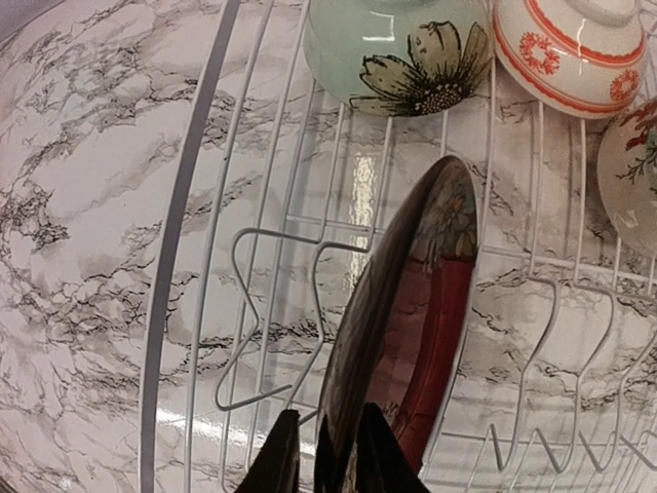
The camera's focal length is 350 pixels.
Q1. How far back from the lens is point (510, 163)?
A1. 20cm

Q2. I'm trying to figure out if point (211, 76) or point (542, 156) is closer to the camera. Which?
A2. point (542, 156)

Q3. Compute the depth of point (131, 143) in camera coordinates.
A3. 26cm

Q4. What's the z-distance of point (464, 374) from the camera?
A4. 20cm

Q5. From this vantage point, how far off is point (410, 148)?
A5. 21cm

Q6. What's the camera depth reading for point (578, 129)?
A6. 19cm

